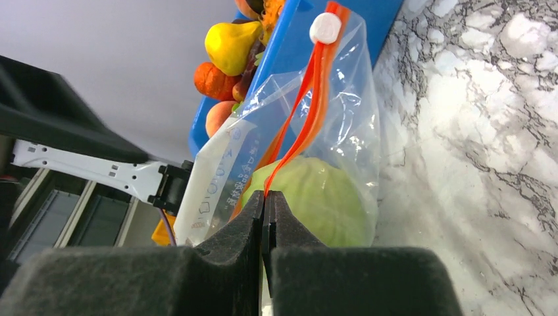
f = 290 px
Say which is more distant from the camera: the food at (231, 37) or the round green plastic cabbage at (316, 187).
The food.
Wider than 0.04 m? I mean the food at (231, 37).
Yes.
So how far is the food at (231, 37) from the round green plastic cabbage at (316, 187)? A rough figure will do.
0.28 m.
